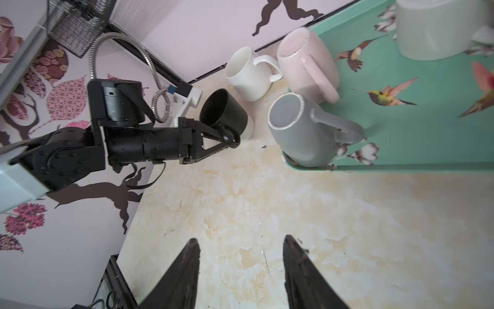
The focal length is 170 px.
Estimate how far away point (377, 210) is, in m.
0.209
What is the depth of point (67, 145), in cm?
23.0
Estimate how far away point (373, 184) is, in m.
0.221
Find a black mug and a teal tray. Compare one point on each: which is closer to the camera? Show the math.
Black mug: pixel (223, 115), depth ≈ 33.8 cm
Teal tray: pixel (421, 137), depth ≈ 20.5 cm
Depths: 20.5 < 33.8
Closer to the camera: teal tray
